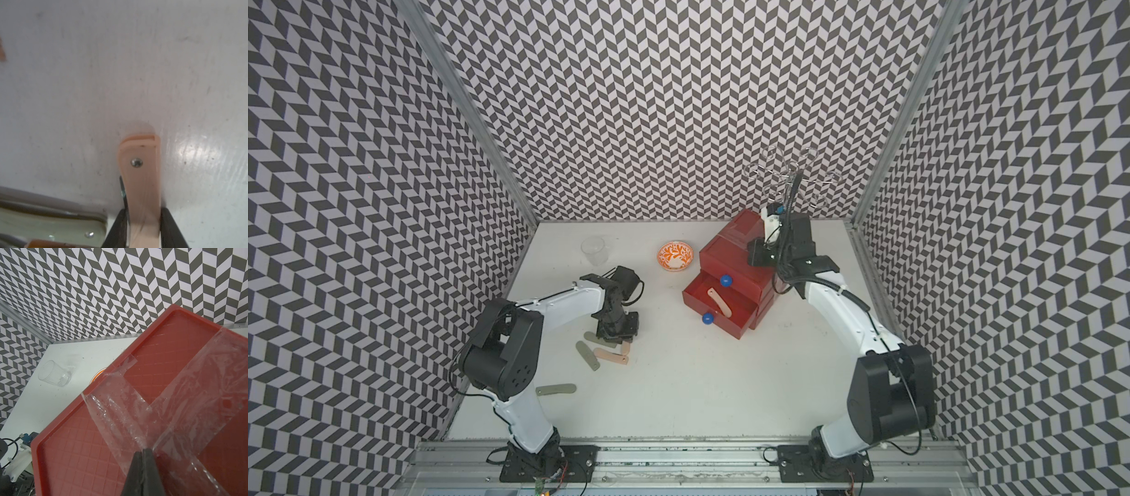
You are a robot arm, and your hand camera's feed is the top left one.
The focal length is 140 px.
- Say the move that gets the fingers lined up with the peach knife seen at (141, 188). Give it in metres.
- right 0.005 m and up 0.030 m
